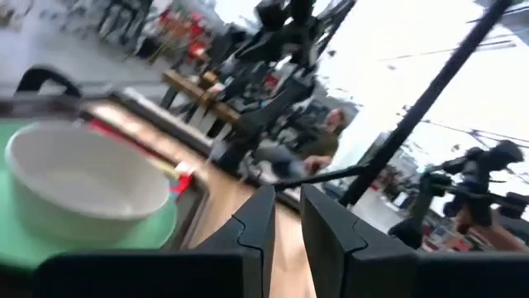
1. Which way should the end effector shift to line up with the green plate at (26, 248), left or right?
left
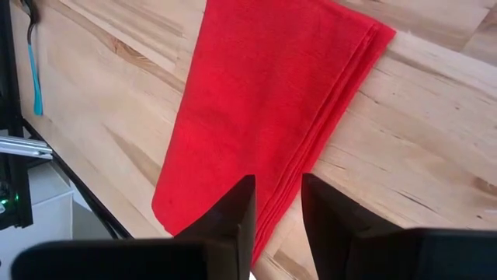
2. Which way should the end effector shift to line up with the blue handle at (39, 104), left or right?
left
